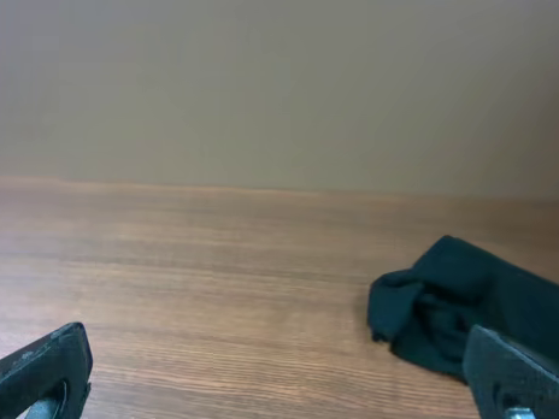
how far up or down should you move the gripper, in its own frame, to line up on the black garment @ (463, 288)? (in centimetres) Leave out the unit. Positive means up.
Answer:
-13.9
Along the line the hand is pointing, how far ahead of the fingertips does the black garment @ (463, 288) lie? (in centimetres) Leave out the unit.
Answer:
20.7
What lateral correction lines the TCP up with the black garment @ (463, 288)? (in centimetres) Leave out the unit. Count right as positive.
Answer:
15.3
